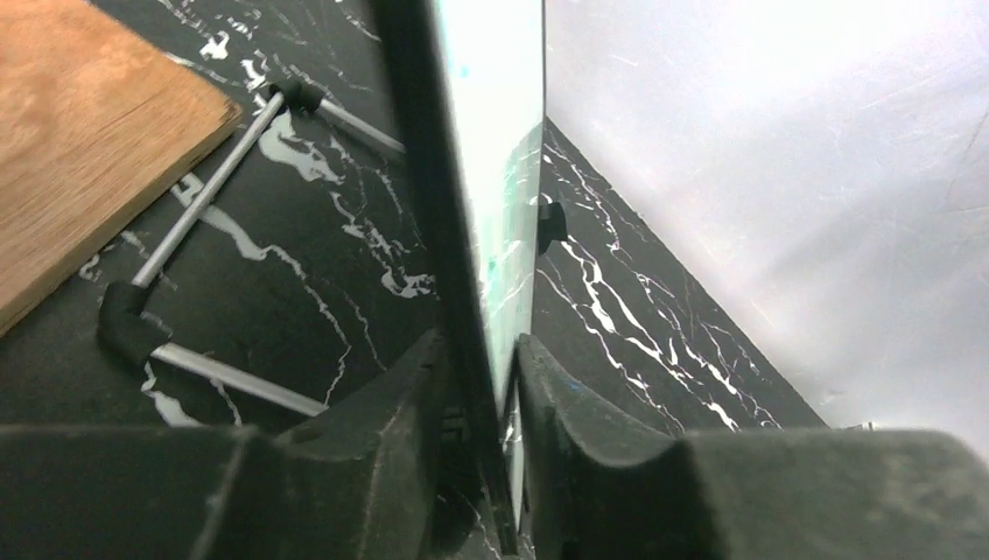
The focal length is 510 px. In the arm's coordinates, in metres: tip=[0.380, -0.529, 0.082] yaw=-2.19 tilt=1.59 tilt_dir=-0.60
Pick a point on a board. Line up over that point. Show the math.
Board: at (114, 119)
Spot straight below the gripper: (384, 419)
Gap right in the picture ~ -0.120 m
Gap up in the picture ~ 0.069 m
Picture right, in the arm's axes = (cos(yaw), sin(yaw)) = (cos(-2.19), sin(-2.19)) = (-0.580, -0.814)
Picture up, in the arm's axes = (-sin(yaw), cos(yaw)) = (0.814, -0.580)
Move = gap right * picture right + gap up * picture up = -0.120 * (-0.580, -0.814) + 0.069 * (0.814, -0.580) = (0.126, 0.058) m
Target = tip + move = (0.380, -0.529) + (0.126, 0.058) = (0.506, -0.471) m
Length of the move = sqrt(0.126**2 + 0.058**2) = 0.139 m
Already lined up (within 0.02 m)? 0.139 >= 0.02, so no
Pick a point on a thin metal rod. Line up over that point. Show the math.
Thin metal rod: at (159, 257)
Spot straight below the gripper: (384, 419)
Gap right in the picture ~ -0.089 m
Gap up in the picture ~ 0.030 m
Picture right, in the arm's axes = (cos(yaw), sin(yaw)) = (cos(-2.19), sin(-2.19)) = (-0.580, -0.814)
Picture up, in the arm's axes = (-sin(yaw), cos(yaw)) = (0.814, -0.580)
Move = gap right * picture right + gap up * picture up = -0.089 * (-0.580, -0.814) + 0.030 * (0.814, -0.580) = (0.076, 0.055) m
Target = tip + move = (0.380, -0.529) + (0.076, 0.055) = (0.456, -0.474) m
Length of the move = sqrt(0.076**2 + 0.055**2) = 0.094 m
Already lined up (within 0.02 m)? 0.094 >= 0.02, so no
